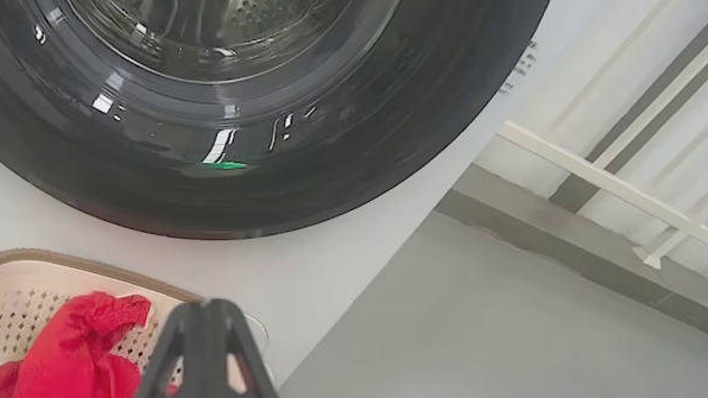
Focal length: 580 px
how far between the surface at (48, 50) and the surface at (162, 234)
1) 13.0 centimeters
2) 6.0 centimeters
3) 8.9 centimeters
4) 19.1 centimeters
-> 4
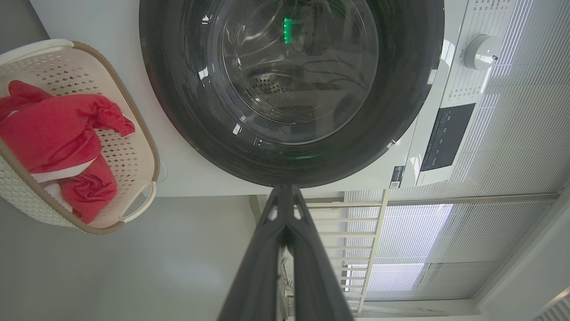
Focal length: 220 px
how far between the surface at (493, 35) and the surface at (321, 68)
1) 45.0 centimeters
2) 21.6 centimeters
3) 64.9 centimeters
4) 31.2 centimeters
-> 4
